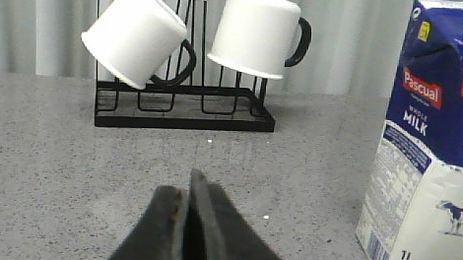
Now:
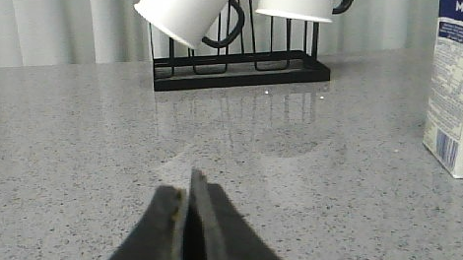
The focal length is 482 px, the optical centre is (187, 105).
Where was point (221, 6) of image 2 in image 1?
[172, 49]
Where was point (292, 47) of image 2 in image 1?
[241, 84]
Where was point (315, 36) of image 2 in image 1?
[264, 83]
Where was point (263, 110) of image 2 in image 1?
[203, 167]
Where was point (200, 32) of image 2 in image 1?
[148, 74]
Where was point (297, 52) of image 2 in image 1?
[245, 91]
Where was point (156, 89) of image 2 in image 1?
[96, 123]
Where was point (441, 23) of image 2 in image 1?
[388, 126]
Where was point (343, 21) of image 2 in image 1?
hidden
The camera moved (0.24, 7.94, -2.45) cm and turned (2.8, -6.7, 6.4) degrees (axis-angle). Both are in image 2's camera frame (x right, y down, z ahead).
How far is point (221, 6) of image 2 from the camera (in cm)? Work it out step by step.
Match in image 1: (172, 49)
Lens distortion: small
Corrected for the turn = (172, 49) rotated by (-2.8, 6.7, -6.4) degrees = (223, 71)
Parallax in y = 71 - 6 = 65 px
Pixels from centre = 71 - 105 = -34 px
Depth = (focal length * move down - pixels from centre * move ahead) / parallax = (482 * 7.94 - (-34) * (-2.45)) / 65 = (3827.08 - 83.3) / 65 = 3743.78 / 65 = 57.6 cm
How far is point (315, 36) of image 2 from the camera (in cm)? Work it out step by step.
Match in image 1: (264, 83)
Lens distortion: small
Corrected for the turn = (264, 83) rotated by (-2.8, 6.7, -6.4) degrees = (321, 94)
Parallax in y = 94 - 36 = 58 px
Pixels from centre = 94 - 105 = -11 px
Depth = (focal length * move down - pixels from centre * move ahead) / parallax = (482 * 7.94 - (-11) * (-2.45)) / 58 = (3827.08 - 26.95) / 58 = 3800.13 / 58 = 65.5 cm
